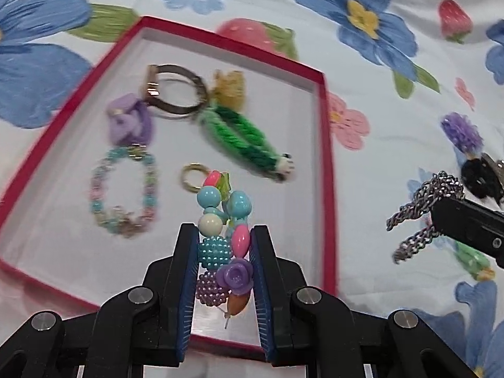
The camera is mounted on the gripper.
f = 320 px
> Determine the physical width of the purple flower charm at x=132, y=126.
3.5 centimetres.
